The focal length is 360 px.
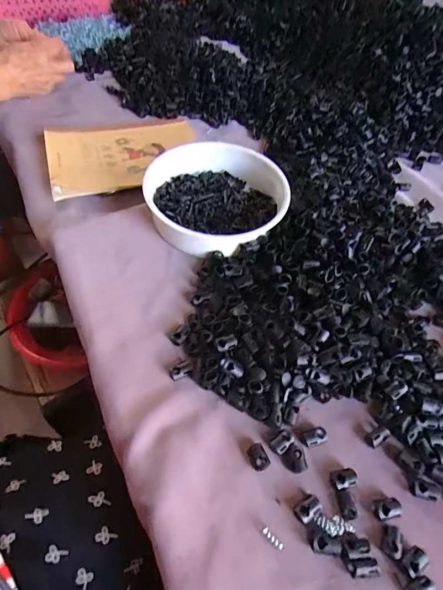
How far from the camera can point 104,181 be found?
47.0 cm

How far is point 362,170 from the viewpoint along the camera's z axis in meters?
0.484

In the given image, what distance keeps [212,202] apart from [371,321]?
22.0cm

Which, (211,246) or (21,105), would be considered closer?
(211,246)

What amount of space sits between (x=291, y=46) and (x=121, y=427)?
2.354 ft

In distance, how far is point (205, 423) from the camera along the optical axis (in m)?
0.304

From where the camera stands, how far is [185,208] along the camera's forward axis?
42.0 cm

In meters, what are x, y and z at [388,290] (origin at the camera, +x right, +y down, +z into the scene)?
(0.172, -0.004, 0.374)

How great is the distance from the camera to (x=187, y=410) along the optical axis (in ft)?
1.009

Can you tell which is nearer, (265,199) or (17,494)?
(17,494)

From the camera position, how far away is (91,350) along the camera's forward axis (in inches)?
13.65

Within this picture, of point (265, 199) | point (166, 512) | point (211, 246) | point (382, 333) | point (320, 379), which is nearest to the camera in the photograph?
point (166, 512)

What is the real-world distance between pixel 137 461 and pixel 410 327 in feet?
0.932

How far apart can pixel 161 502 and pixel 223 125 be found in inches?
20.85

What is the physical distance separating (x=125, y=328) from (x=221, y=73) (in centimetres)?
46.0

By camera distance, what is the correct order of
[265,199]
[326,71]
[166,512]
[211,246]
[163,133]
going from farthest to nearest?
[326,71] → [163,133] → [265,199] → [211,246] → [166,512]

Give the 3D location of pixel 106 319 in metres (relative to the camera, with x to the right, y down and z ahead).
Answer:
(-0.115, 0.025, 0.365)

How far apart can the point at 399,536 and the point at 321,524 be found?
5.6 cm

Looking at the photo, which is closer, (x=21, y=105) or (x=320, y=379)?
(x=320, y=379)

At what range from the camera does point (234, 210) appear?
0.427m

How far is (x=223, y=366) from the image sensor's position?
314 millimetres

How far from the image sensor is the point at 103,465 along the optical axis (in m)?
0.384

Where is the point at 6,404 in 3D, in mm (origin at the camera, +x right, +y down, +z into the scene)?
(-677, 345, 1146)
